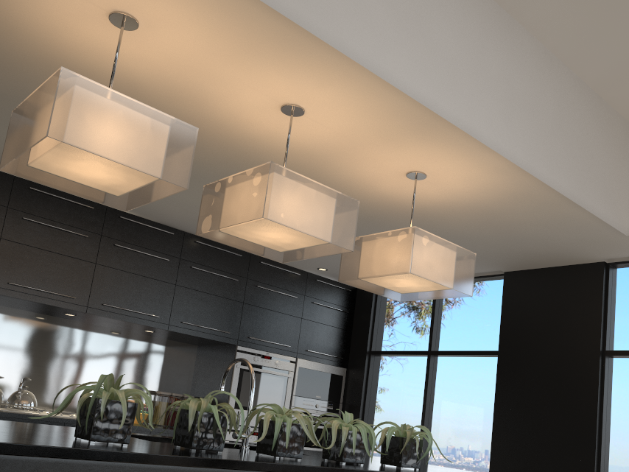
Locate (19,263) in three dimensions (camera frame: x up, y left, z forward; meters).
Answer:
(-0.21, 2.16, 4.77)

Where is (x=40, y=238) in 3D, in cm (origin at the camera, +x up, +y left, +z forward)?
(-2, 205, 490)

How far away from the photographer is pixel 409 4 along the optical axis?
10.3 feet

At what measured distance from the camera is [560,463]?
15.6 feet

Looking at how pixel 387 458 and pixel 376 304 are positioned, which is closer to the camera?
pixel 387 458

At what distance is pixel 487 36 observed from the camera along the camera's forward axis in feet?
11.6

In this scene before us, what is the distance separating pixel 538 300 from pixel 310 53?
11.1 ft

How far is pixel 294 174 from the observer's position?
9.53ft

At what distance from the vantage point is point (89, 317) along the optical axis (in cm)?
531

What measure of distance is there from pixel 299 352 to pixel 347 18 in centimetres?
410

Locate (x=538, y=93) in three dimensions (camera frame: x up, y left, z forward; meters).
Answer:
(0.81, -1.28, 3.83)

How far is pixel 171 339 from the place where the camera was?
6.18 metres

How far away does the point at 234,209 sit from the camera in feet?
9.66

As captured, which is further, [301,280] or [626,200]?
[301,280]

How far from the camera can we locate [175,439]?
2.45m

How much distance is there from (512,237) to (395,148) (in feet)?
5.31

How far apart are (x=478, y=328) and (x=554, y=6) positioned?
117 inches

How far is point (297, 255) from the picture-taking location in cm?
340

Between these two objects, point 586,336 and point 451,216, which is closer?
point 451,216

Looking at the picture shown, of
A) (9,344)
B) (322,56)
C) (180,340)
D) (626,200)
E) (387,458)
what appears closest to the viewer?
(322,56)

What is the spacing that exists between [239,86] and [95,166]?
92cm

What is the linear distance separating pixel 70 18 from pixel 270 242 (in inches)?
51.0

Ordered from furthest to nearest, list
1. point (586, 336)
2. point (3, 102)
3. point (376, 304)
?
point (376, 304), point (586, 336), point (3, 102)
